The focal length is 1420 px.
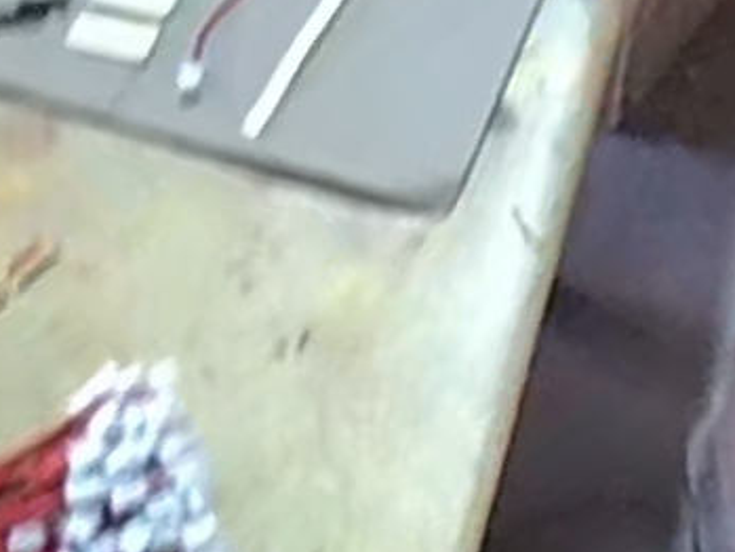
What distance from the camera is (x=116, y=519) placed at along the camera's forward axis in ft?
1.10

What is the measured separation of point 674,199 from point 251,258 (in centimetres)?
98.3

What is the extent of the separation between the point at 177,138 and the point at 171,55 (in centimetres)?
3.0

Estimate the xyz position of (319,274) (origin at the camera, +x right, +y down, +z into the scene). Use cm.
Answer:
(-1.3, 0.0, 39.4)

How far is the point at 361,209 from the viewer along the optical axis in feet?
1.32

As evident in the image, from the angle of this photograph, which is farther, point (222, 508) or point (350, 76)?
point (350, 76)

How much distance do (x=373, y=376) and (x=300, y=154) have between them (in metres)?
0.07

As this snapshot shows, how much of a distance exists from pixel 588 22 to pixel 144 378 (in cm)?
18.2

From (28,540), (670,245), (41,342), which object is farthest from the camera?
(670,245)

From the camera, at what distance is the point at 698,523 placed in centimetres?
110.4

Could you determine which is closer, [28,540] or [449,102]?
[28,540]

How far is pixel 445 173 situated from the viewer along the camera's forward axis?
1.339ft

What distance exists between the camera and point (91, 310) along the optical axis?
1.284 feet

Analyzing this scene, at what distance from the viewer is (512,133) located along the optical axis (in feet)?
1.36

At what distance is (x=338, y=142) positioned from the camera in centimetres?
41.6

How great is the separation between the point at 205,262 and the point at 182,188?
2.6cm

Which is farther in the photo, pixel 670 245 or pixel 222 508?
pixel 670 245

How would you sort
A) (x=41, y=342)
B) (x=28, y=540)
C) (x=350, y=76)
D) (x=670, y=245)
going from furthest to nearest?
1. (x=670, y=245)
2. (x=350, y=76)
3. (x=41, y=342)
4. (x=28, y=540)

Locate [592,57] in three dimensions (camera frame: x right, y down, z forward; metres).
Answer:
(0.070, -0.067, 0.436)

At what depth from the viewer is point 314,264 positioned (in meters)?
0.40

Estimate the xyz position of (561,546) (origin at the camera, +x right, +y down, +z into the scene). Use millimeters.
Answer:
(154, 215, 1130)

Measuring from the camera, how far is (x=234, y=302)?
0.39 metres

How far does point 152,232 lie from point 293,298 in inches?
1.83
